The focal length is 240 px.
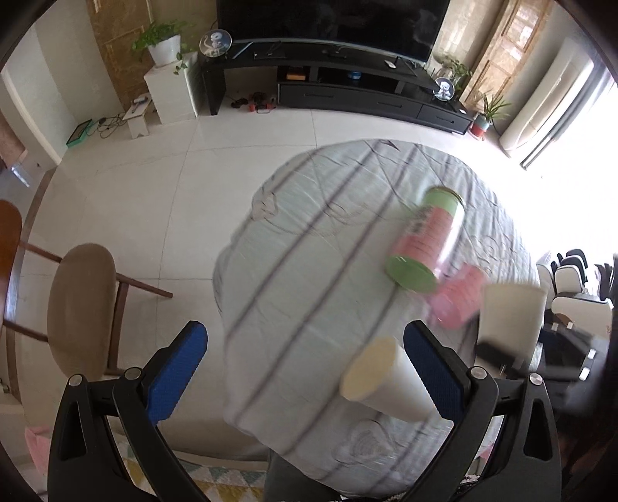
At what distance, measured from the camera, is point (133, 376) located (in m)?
0.06

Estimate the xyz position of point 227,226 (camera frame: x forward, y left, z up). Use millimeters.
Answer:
(1060, 350, 129)

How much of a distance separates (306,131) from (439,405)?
1.51 metres

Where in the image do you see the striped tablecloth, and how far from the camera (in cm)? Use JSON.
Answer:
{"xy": [309, 251], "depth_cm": 27.5}

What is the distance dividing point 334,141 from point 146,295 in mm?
1325

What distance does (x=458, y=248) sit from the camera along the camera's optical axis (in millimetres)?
298

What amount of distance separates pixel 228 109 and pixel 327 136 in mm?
737

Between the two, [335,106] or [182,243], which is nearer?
[182,243]

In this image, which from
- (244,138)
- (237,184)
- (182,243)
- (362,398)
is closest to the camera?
(362,398)

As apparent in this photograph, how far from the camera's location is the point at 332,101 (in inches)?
53.00

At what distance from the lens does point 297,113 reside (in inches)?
55.32

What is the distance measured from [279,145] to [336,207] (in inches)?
44.83

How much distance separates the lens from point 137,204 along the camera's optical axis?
1.07m

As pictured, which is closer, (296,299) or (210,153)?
(296,299)

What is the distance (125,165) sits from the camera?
1.16m

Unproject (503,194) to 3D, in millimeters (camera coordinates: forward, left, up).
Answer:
(1373, -1621, 486)

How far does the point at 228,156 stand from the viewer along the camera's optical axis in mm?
1217

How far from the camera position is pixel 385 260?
280 mm

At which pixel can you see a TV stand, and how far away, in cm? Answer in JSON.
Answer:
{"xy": [347, 85], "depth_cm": 123.9}

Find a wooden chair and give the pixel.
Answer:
[80, 304]
